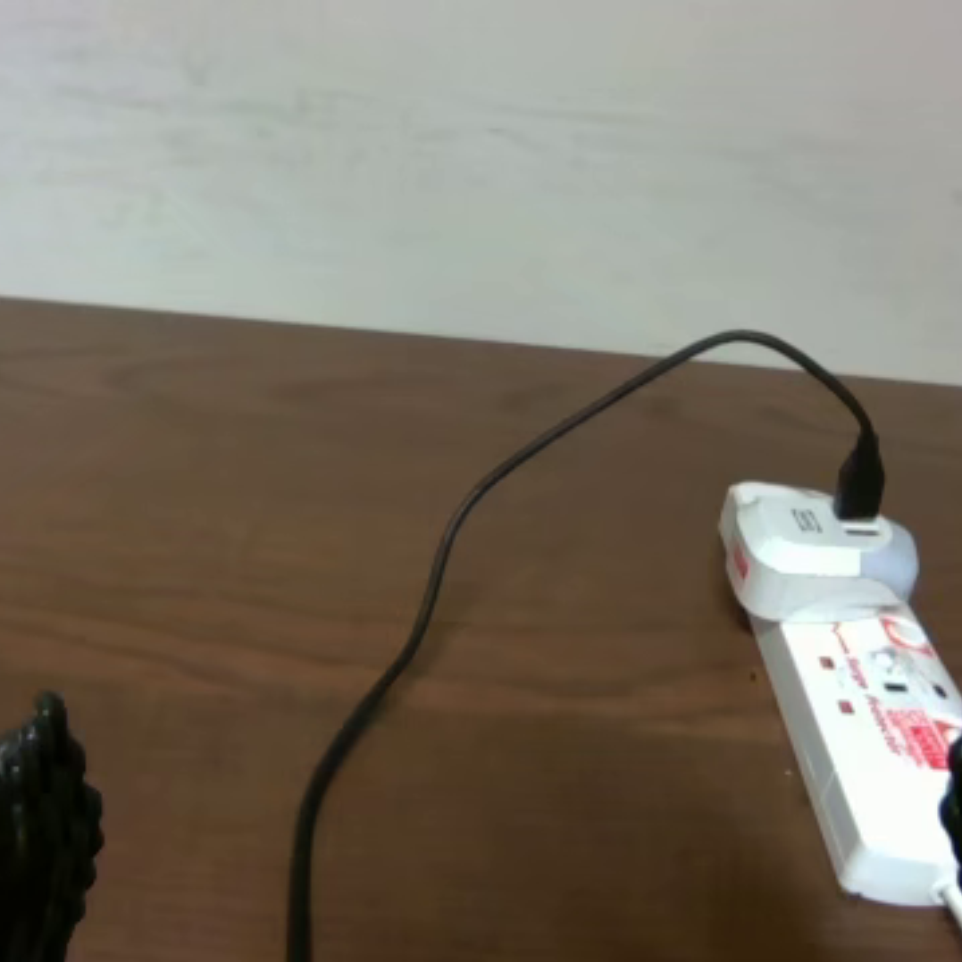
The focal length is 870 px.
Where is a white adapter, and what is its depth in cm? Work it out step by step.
Position in the image: (821, 572)
Edges: (797, 491), (935, 905)
Apparent size = √((935 - 797)² + (905 - 491)²) = 436 px
Physical size ≈ 15.4 cm
Depth = focal length · physical size / apparent size = 870 · 15.4 / 436 = 30.7 cm
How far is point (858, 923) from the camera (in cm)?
25.5
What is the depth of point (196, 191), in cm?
57.3
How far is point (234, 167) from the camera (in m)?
0.564
